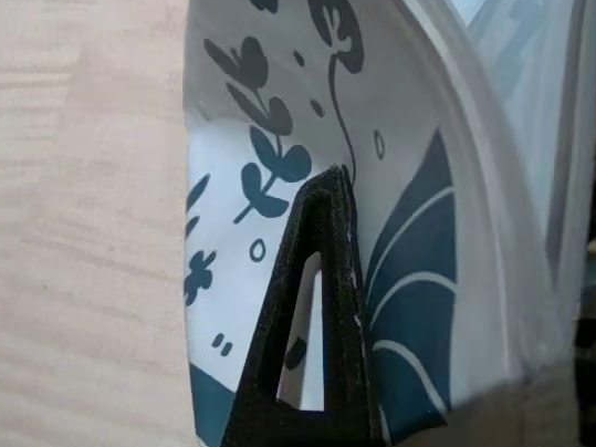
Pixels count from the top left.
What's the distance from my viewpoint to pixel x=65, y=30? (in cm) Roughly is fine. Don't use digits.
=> thirty-one centimetres
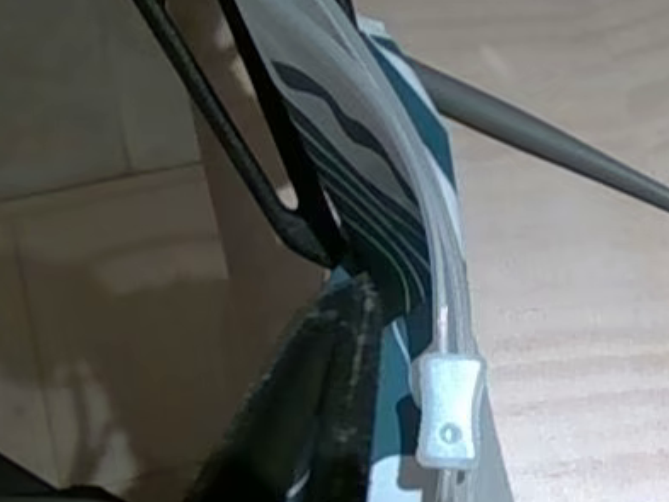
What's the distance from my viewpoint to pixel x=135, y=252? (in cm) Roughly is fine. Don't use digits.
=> one hundred eighteen centimetres
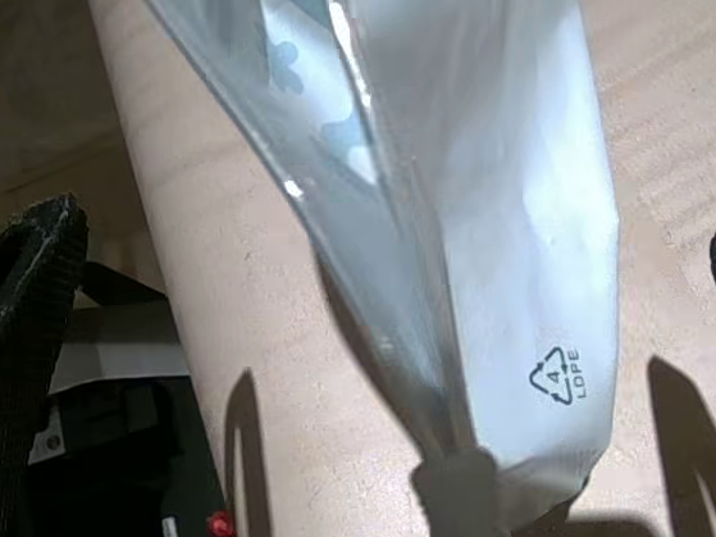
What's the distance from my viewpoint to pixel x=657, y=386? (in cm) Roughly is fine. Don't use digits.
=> twenty centimetres
